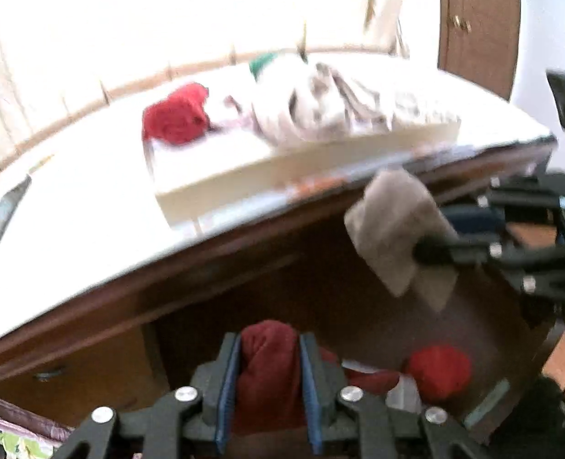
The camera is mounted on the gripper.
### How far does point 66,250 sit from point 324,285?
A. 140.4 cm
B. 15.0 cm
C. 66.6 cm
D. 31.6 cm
D.

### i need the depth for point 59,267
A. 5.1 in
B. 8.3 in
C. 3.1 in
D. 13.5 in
B.

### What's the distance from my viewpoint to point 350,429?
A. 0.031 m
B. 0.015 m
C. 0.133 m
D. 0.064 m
D.

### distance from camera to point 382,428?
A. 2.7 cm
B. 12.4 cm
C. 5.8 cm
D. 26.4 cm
C.

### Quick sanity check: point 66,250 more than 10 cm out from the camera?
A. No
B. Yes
B.

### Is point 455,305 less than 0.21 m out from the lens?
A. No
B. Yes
A.

